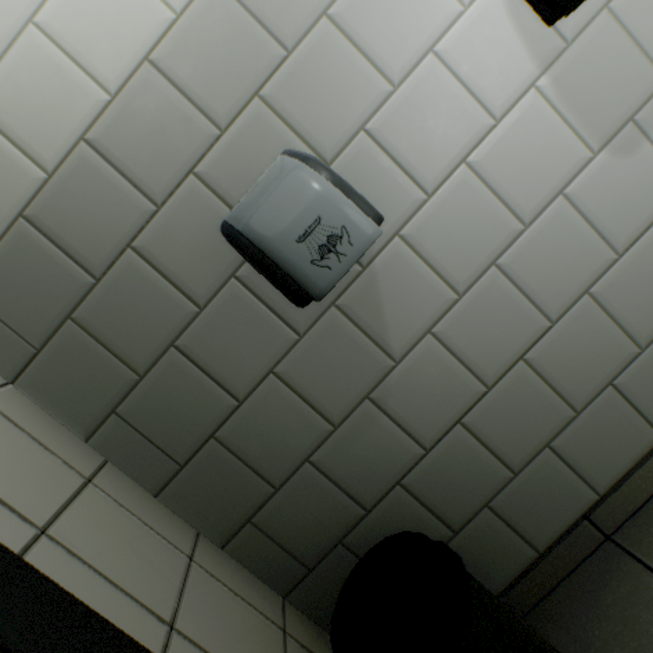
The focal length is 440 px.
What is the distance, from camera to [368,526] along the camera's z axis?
1296 mm

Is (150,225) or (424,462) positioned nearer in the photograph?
(150,225)

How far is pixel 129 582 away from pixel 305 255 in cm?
80

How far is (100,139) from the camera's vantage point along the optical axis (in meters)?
1.11

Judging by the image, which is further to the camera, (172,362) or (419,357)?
(419,357)

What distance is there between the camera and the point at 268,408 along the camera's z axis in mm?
1225

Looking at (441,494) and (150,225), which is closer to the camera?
(150,225)

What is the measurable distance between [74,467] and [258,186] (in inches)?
32.9

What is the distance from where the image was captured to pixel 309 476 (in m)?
1.26

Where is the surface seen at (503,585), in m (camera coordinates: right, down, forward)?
(0.55, 0.81, 1.37)

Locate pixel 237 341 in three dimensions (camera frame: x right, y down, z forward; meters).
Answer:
(-0.25, 0.04, 1.20)

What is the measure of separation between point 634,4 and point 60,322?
5.51 feet

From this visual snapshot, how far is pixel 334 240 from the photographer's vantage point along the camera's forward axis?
985 millimetres

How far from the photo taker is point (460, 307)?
127cm

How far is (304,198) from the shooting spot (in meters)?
0.99

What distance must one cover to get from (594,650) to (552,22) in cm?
160

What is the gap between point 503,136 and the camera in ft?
4.08

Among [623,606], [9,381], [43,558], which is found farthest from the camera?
[623,606]

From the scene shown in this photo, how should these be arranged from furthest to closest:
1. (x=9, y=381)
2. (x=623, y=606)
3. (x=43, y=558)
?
(x=623, y=606) > (x=9, y=381) > (x=43, y=558)

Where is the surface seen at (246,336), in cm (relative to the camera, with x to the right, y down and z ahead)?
(-22, 3, 120)

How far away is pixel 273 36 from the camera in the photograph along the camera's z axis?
3.75 ft

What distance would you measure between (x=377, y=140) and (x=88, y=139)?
2.41 feet

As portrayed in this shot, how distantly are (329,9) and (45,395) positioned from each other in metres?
1.23
